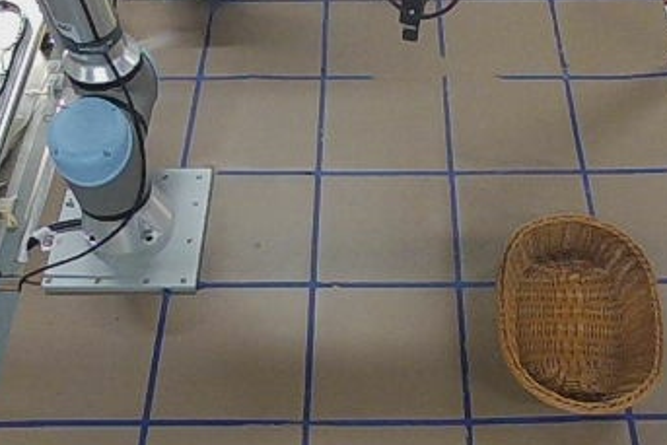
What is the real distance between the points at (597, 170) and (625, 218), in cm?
11.3
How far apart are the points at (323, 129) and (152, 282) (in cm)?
43.8
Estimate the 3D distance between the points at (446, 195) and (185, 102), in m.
0.547
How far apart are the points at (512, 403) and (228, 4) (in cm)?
105.3
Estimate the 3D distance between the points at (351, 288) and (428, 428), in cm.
27.3
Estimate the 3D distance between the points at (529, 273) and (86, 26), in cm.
75.1
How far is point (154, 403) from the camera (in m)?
1.083
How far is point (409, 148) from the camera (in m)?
1.334
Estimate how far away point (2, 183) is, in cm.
225.5
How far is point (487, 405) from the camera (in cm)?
107.5
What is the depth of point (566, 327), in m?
1.120
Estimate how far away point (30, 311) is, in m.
1.158
